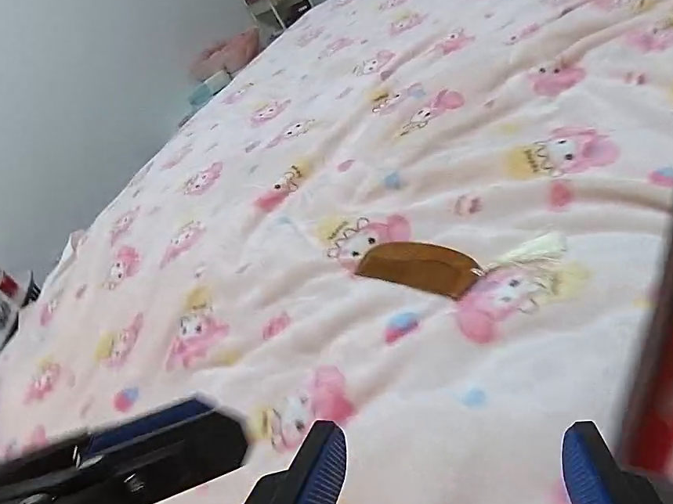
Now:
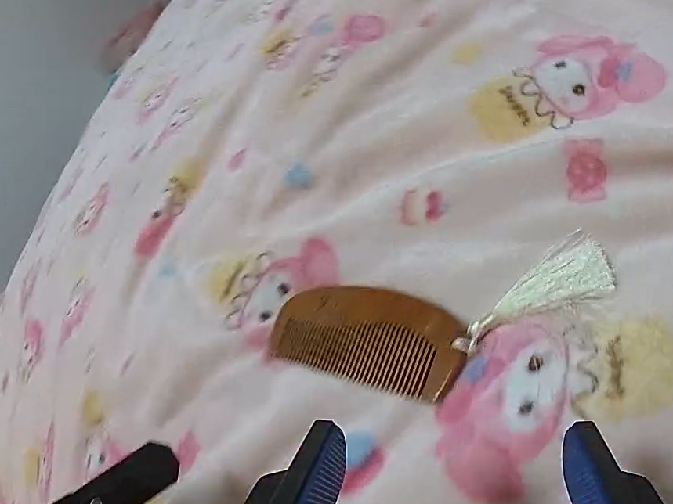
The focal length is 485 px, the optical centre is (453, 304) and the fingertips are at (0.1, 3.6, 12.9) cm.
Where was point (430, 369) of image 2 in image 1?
[456, 282]
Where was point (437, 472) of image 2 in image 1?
[449, 327]
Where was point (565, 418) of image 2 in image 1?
[524, 304]
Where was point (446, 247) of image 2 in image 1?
[477, 228]
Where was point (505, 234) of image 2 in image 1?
[511, 224]
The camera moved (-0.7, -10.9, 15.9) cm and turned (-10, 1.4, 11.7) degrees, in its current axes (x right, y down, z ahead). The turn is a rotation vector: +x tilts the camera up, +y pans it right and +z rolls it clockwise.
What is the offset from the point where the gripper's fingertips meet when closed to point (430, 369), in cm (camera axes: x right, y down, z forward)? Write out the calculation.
In image 1: (456, 282)
Lens distortion: small
With the camera's turn undone = (456, 282) rotated by (10, -1.4, -11.7) degrees = (431, 197)
Disparity in y = 197 − 369 = -172 px
Pixels from centre = 197 − 304 = -107 px
Depth = (focal length × move down − pixels from centre × move ahead) ÷ disparity = (485 × (-10.9) − (-107) × 15.9) ÷ (-172) = (-5286.5 − (-1701.3)) ÷ (-172) = -3585.2 ÷ (-172) = 20.8 cm
Right of the camera = (x − centre x) × depth ÷ focal length = (430 − 453) × 20.8 ÷ 485 = -1.0 cm
Down from the camera = (y − centre y) × depth ÷ focal length = (369 − 304) × 20.8 ÷ 485 = 2.8 cm
From the fingertips = (right, down, depth) − fingertips = (-1.0, 2.8, 20.8) − (0.1, 3.6, 12.9) = (-1.1, -0.8, 7.9) cm
Is that point where the fingertips would close? no
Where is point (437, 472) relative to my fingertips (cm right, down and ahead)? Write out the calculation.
In image 1: (449, 327)
Lens distortion: small
With the camera's turn undone = (449, 327) rotated by (10, -1.4, -11.7) degrees = (433, 244)
Disparity in y = 244 − 472 = -228 px
Pixels from centre = 244 − 304 = -60 px
Depth = (focal length × move down − pixels from centre × move ahead) ÷ disparity = (485 × (-10.9) − (-60) × 15.9) ÷ (-228) = (-5286.5 − (-954)) ÷ (-228) = -4332.5 ÷ (-228) = 19.0 cm
Right of the camera ≈ -0.7 cm
Down from the camera ≈ 6.9 cm
From the fingertips = (right, down, depth) − fingertips = (-0.7, 6.9, 19.0) − (0.1, 3.6, 12.9) = (-0.8, 3.3, 6.1) cm
Is that point where the fingertips would close? no
